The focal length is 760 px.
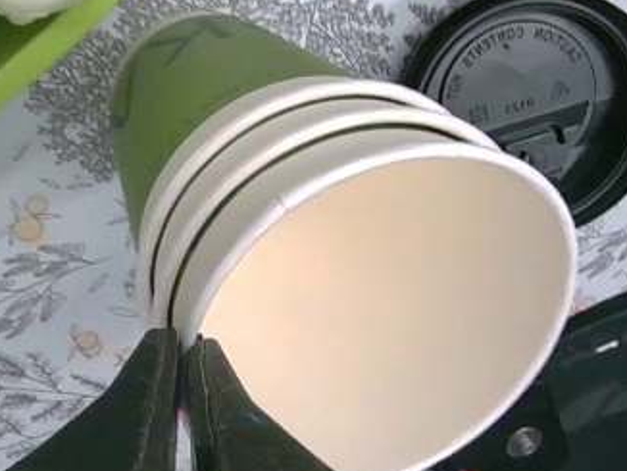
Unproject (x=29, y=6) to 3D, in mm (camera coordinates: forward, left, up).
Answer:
(180, 70, 57)

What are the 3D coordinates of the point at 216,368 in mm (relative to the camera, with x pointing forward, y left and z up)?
(119, 15, -21)

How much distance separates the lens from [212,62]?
0.635 feet

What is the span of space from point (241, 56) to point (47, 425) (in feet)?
0.754

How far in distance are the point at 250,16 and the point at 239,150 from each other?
0.515ft

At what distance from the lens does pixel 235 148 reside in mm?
150

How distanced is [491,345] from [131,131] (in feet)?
0.347

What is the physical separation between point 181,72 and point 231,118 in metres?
0.047

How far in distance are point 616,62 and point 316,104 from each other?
7.59 inches

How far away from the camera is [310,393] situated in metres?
0.186

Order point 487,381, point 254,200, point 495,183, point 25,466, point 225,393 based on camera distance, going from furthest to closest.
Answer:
point 487,381 → point 495,183 → point 254,200 → point 225,393 → point 25,466

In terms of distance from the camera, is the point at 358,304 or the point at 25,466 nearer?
the point at 25,466

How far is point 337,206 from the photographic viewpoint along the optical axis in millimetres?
197

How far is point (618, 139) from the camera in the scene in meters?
0.318

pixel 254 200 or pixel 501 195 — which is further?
pixel 501 195

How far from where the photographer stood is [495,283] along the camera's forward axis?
0.594 feet

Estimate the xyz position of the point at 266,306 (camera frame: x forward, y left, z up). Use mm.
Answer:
(195, 12, -18)

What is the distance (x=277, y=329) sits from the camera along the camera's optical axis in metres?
0.193

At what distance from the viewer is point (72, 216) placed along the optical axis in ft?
0.996

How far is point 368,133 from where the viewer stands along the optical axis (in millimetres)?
144

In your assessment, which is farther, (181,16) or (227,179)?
(181,16)

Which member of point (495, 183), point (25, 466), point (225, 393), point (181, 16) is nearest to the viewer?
point (25, 466)

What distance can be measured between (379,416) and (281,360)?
0.027 m
